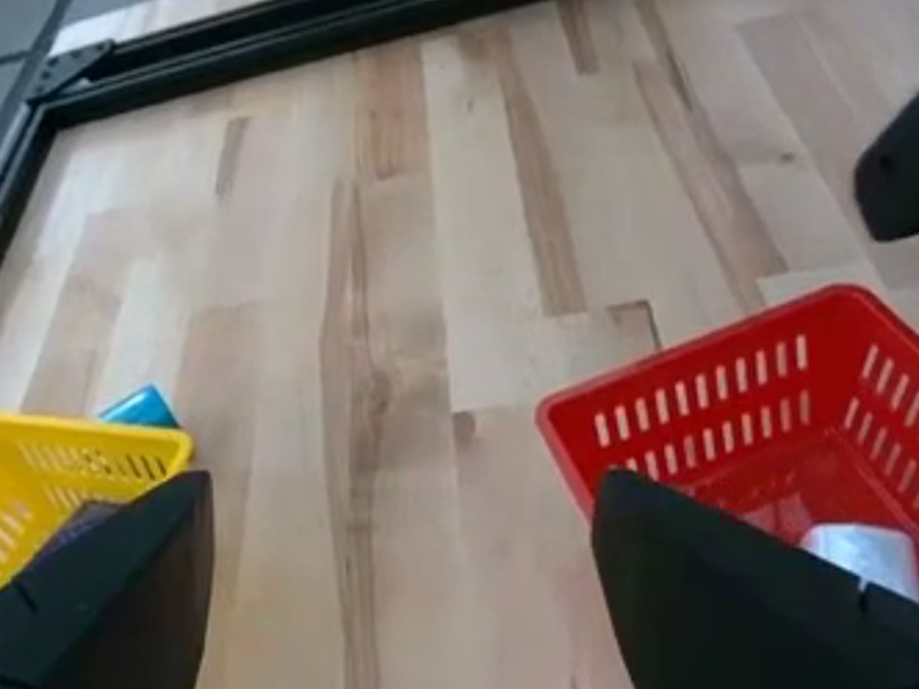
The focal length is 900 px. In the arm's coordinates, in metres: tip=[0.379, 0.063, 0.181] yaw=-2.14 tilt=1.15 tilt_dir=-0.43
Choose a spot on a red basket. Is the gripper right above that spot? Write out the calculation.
Red basket: at (804, 419)
Going straight down, the gripper lands: below the picture
Gap right in the picture ≈ 0.099 m
Gap up in the picture ≈ 0.131 m
Picture right, in the arm's axes = (cos(yaw), sin(yaw)) = (cos(-2.14), sin(-2.14)) = (-0.539, -0.842)
Picture up, in the arm's axes = (-sin(yaw), cos(yaw)) = (0.842, -0.539)
Move = gap right × picture right + gap up × picture up = 0.099 × (-0.539, -0.842) + 0.131 × (0.842, -0.539) = (0.057, -0.154) m
New position = tip + move = (0.379, 0.063) + (0.057, -0.154) = (0.436, -0.091) m
Length of the move = √(0.057² + (-0.154)²) = 0.164 m
Lined up (within 0.02 m)? 0.164 ≥ 0.02, so no
